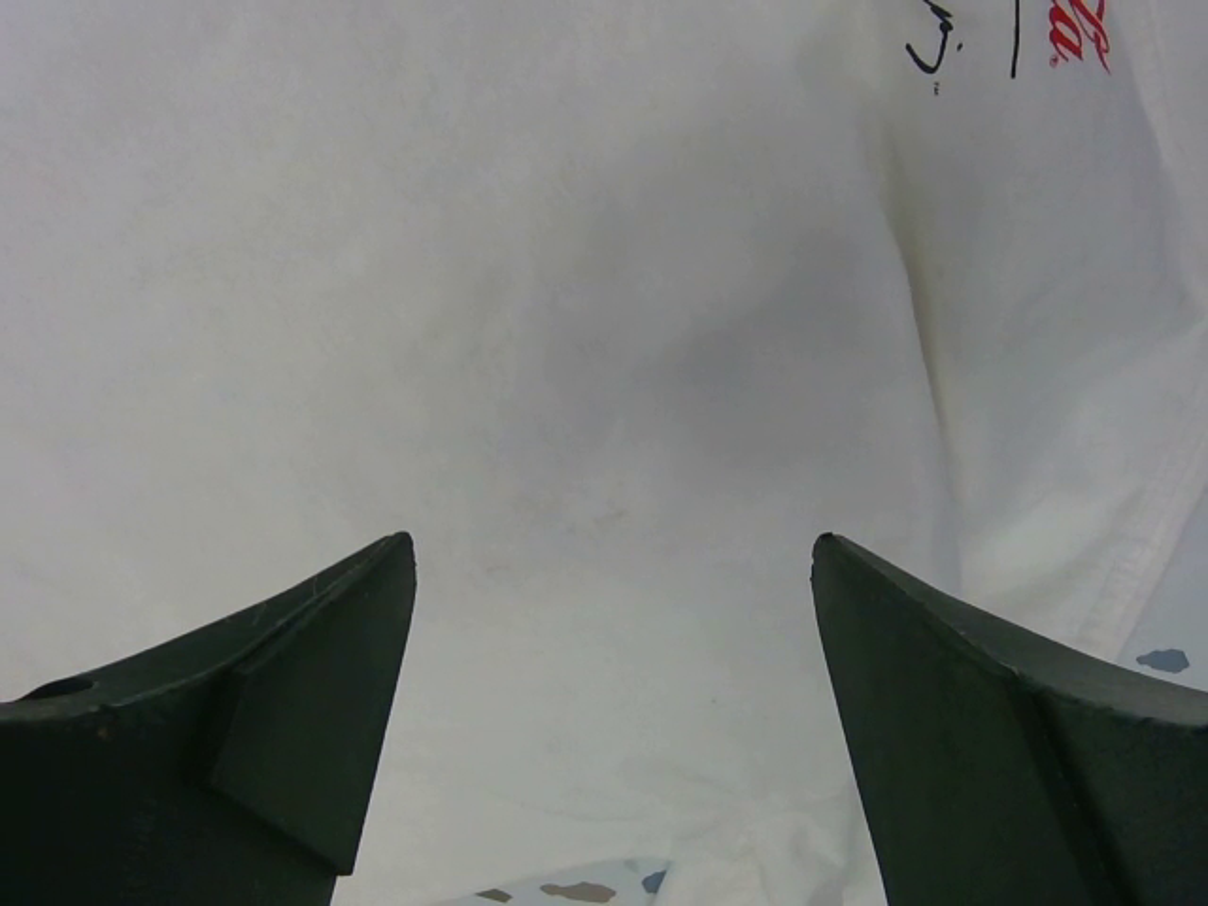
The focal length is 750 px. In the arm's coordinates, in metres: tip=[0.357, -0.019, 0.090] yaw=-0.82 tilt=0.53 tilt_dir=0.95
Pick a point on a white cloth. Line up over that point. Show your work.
White cloth: pixel (618, 297)
Going straight down, the gripper lands at: (647, 432)
Offset right in the picture ~ -0.008 m
Offset up in the picture ~ 0.041 m
Picture right, in the arm's axes = (cos(yaw), sin(yaw)) = (cos(-0.82), sin(-0.82)) = (0.682, -0.731)
Picture up, in the arm's axes = (-sin(yaw), cos(yaw)) = (0.731, 0.682)
Move = offset right * picture right + offset up * picture up = -0.008 * (0.682, -0.731) + 0.041 * (0.731, 0.682) = (0.025, 0.034) m
New position = tip + move = (0.357, -0.019) + (0.025, 0.034) = (0.382, 0.015) m
Distance to move = sqrt(0.025**2 + 0.034**2) = 0.042 m
Lined up to begin with (within 0.02 m)? 0.042 >= 0.02, so no
